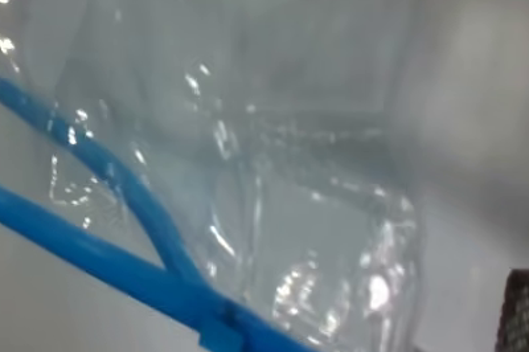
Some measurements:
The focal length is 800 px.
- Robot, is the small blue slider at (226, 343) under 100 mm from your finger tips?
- yes
